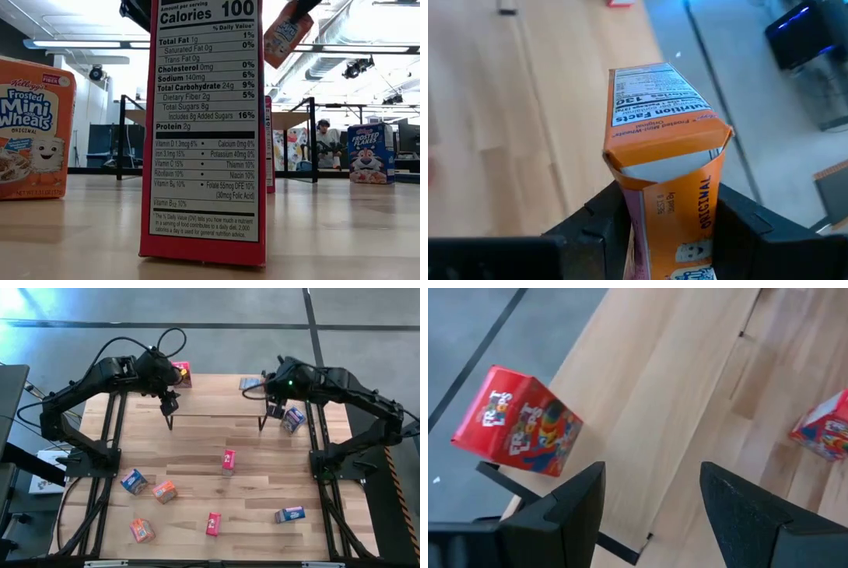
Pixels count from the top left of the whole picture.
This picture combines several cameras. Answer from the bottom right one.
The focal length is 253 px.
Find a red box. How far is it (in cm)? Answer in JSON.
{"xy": [520, 424], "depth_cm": 20.0}
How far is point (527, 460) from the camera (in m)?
0.22
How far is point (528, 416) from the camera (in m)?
0.21
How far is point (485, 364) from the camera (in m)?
1.65
